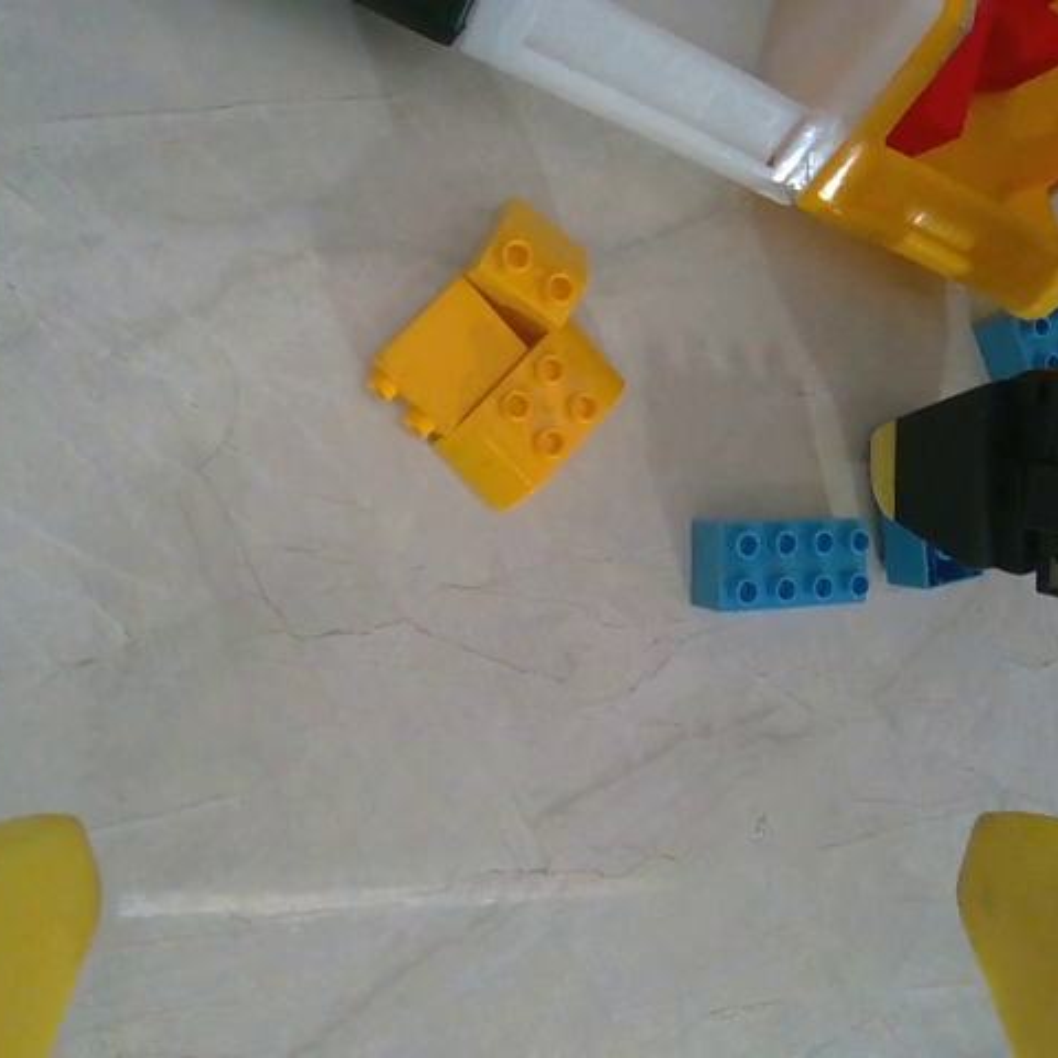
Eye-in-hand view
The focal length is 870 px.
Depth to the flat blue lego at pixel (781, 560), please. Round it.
~0.30 meters
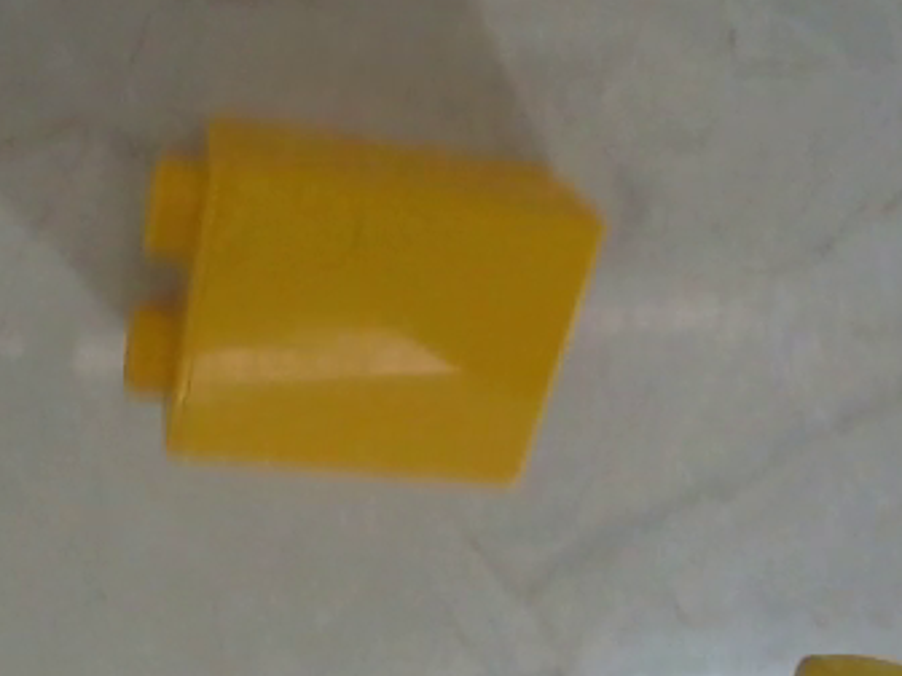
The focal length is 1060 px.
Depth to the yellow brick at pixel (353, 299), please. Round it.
~0.10 meters
